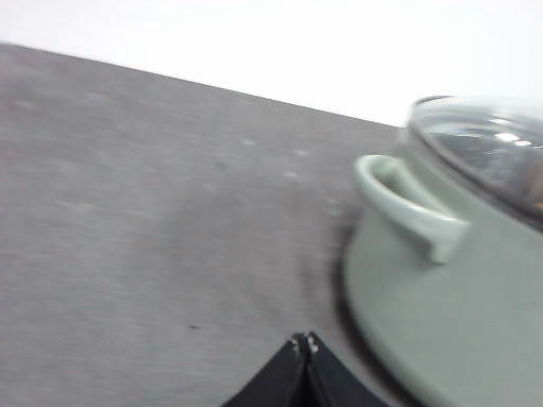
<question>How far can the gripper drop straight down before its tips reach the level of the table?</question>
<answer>about 12.3 centimetres</answer>
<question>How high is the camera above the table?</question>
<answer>about 21.4 centimetres</answer>
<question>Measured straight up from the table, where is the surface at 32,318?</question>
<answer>about 0.0 centimetres</answer>
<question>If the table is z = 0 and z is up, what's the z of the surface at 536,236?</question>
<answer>about 13.5 centimetres</answer>
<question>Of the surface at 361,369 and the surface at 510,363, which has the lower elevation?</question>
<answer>the surface at 361,369</answer>
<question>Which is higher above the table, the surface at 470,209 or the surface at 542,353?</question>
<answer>the surface at 470,209</answer>
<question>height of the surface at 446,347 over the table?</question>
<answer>about 6.0 centimetres</answer>
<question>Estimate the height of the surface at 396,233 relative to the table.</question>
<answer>about 9.5 centimetres</answer>
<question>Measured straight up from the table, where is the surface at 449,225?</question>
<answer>about 12.2 centimetres</answer>
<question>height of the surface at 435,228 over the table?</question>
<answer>about 11.9 centimetres</answer>
